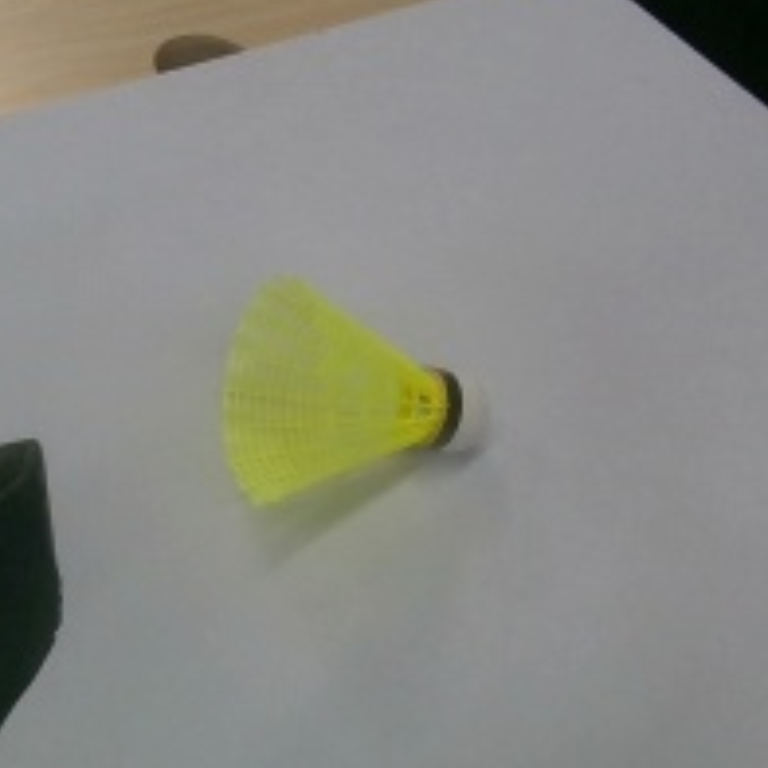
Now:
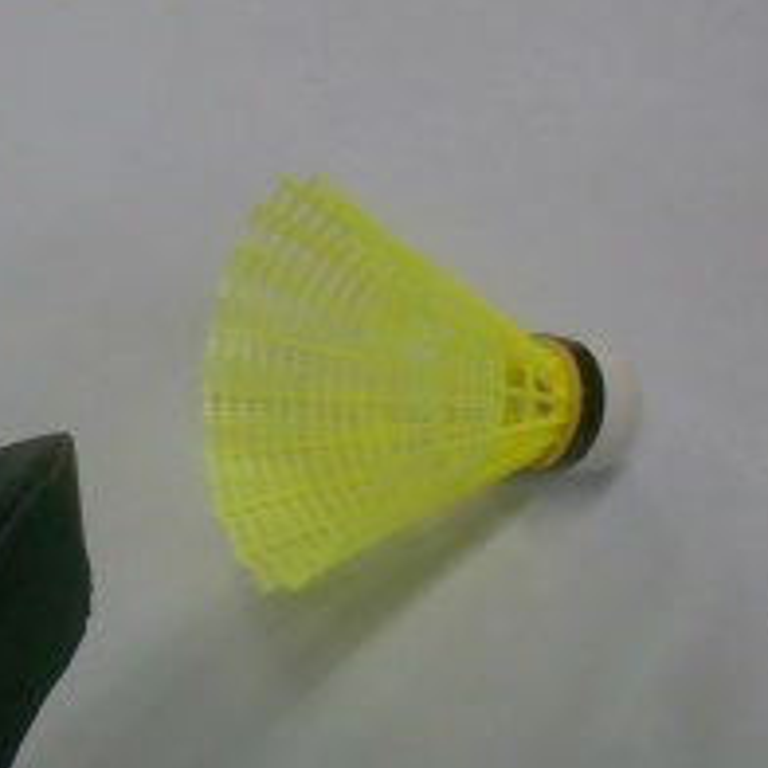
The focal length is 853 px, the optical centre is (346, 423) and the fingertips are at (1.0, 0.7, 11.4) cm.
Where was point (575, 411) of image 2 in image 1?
[443, 413]
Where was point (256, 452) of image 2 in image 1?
[254, 428]
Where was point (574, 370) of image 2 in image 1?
[444, 389]
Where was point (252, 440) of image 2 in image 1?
[252, 421]
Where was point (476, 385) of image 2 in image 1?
[385, 396]
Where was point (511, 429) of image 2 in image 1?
[404, 422]
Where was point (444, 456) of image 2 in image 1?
[365, 436]
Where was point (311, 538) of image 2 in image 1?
[284, 479]
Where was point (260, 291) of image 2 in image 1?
[262, 333]
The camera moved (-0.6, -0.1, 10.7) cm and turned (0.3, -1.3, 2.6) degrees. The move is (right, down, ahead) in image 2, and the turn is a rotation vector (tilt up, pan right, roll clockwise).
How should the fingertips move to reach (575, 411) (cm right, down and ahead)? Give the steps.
Match in image 1: (443, 413)
Lens distortion: small
With the camera's turn undone = (443, 413) rotated by (-0.3, 1.3, -2.6) degrees = (462, 413)
Shift in x = 462 - 575 = -113 px
Pixels from centre = 462 - 346 = 116 px
Depth = (focal length * move right - pixels from centre * move ahead) / shift = (853 * (-0.6) - 116 * 10.7) / (-113) = (-511.8 - 1241.2) / (-113) = -1753 / (-113) = 15.5 cm
Right of the camera = (x - centre x) * depth / focal length = (575 - 346) * 15.5 / 853 = 4.2 cm
Down from the camera = (y - centre y) * depth / focal length = (411 - 423) * 15.5 / 853 = -0.2 cm
Offset = (right, down, depth) - fingertips = (4.2, -0.2, 15.5) - (1.0, 0.7, 11.4) = (3.2, -0.9, 4.1) cm
Between the fingers? no
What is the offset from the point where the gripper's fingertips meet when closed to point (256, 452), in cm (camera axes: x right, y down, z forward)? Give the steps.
Match in image 1: (254, 428)
Lens distortion: small, but the parallax is too slight for a reliable depth
Depth by eye: about 15.8 cm
Right of the camera = (x - centre x) * depth / focal length = (256 - 346) * 15.8 / 853 = -1.7 cm
Down from the camera = (y - centre y) * depth / focal length = (452 - 423) * 15.8 / 853 = 0.5 cm
Offset = (right, down, depth) - fingertips = (-1.7, 0.5, 15.8) - (1.0, 0.7, 11.4) = (-2.7, -0.2, 4.4) cm
Between the fingers? no
